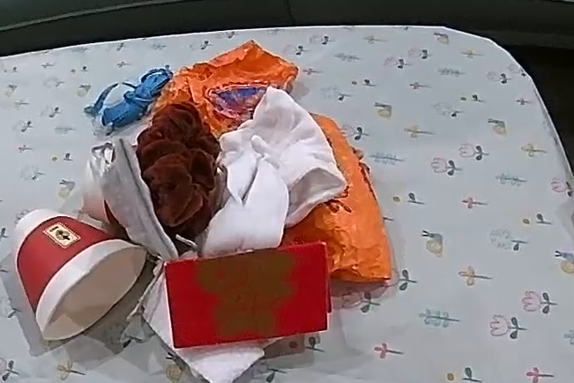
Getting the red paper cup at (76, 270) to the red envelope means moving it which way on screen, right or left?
right
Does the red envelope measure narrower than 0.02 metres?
no
